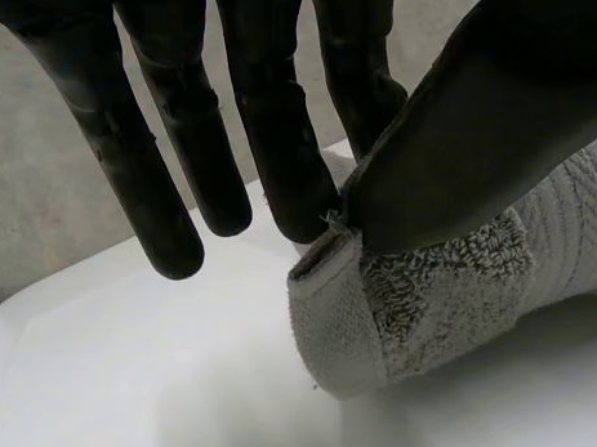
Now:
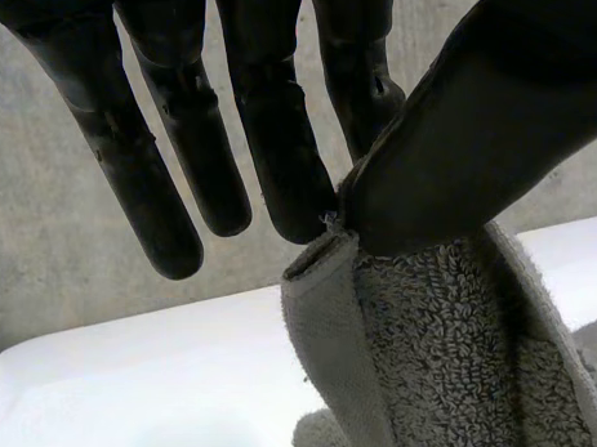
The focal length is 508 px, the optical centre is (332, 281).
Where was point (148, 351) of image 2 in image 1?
[134, 266]
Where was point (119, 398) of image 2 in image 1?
[114, 306]
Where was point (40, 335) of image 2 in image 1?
[31, 284]
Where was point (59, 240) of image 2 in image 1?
[20, 186]
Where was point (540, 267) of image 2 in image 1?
hidden
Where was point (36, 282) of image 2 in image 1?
[11, 233]
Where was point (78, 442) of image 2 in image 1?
[85, 346]
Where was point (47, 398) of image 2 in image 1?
[49, 325]
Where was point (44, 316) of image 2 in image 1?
[29, 264]
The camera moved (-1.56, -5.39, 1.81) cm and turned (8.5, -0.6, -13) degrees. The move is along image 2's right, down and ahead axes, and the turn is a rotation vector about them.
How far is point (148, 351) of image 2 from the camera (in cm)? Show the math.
In image 1: (134, 266)
Lens distortion: small
With the camera's turn undone = (134, 266) rotated by (-8.5, 0.6, 13) degrees = (140, 297)
Disparity in y = 297 - 351 = -54 px
Pixels from centre = 297 - 281 = 16 px
Depth = (focal length · move down - pixels from centre · move ahead) / disparity = (508 · (-5.39) - 16 · 1.81) / (-54) = (-2738.12 - 28.96) / (-54) = -2767.08 / (-54) = 51.2 cm
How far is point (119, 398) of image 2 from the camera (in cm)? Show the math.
In image 1: (114, 306)
Lens distortion: small
With the camera's turn undone = (114, 306) rotated by (-8.5, 0.6, 13) degrees = (109, 332)
Disparity in y = 332 - 398 = -66 px
Pixels from centre = 332 - 281 = 51 px
Depth = (focal length · move down - pixels from centre · move ahead) / disparity = (508 · (-5.39) - 51 · 1.81) / (-66) = (-2738.12 - 92.31) / (-66) = -2830.43 / (-66) = 42.9 cm
